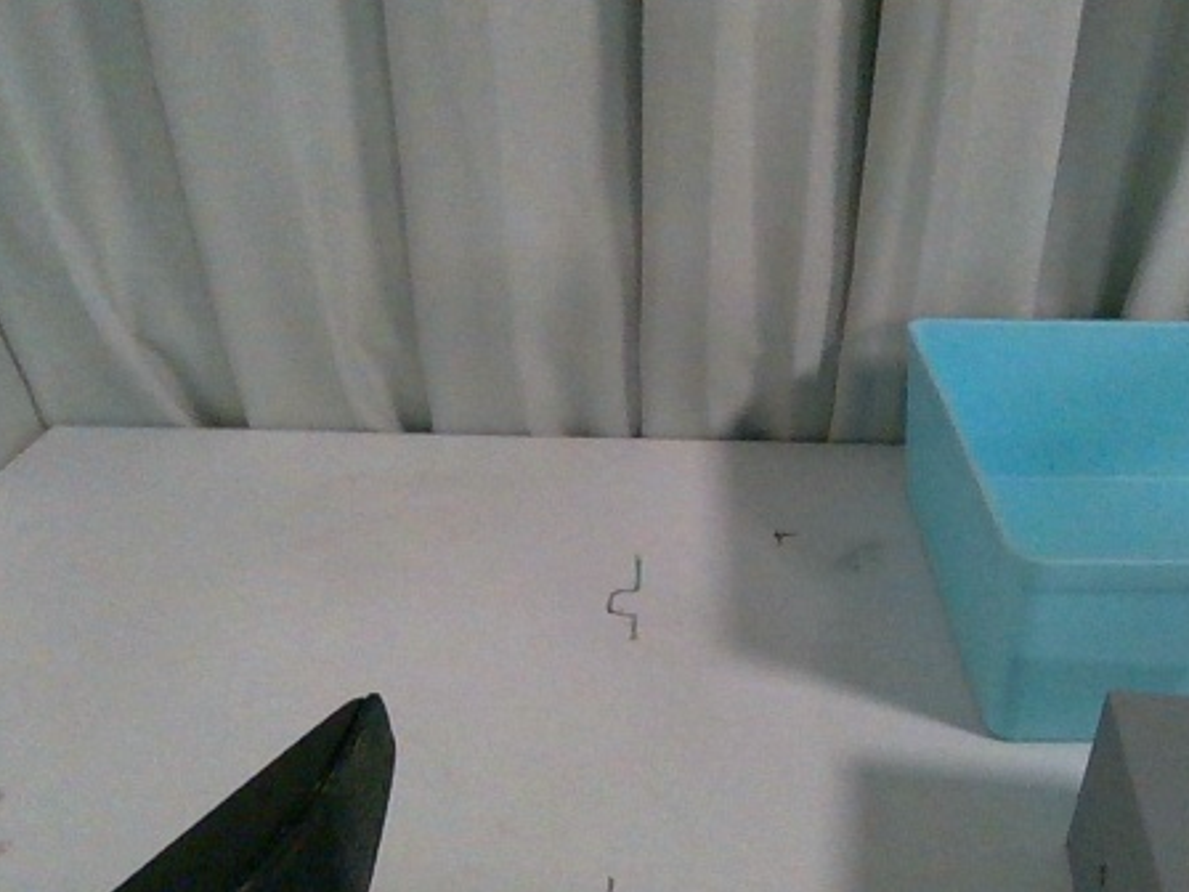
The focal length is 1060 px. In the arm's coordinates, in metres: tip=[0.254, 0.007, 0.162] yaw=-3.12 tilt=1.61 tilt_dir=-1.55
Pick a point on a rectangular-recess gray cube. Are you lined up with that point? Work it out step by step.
Rectangular-recess gray cube: pixel (1169, 808)
Where the gripper would land if lowered vertically: below the picture
Error right in the picture ≈ 0.139 m
Error up in the picture ≈ 0.159 m
Picture right, in the arm's axes = (cos(yaw), sin(yaw)) = (cos(-3.12), sin(-3.12)) = (-1.000, -0.022)
Picture up, in the arm's axes = (-sin(yaw), cos(yaw)) = (0.022, -1.000)
Move = error right × picture right + error up × picture up = 0.139 × (-1.000, -0.022) + 0.159 × (0.022, -1.000) = (-0.136, -0.162) m
Goal = tip + move = (0.254, 0.007) + (-0.136, -0.162) = (0.118, -0.155) m
Length of the move = √((-0.136)² + (-0.162)²) = 0.212 m
Lined up (within 0.02 m)? 0.212 ≥ 0.02, so no
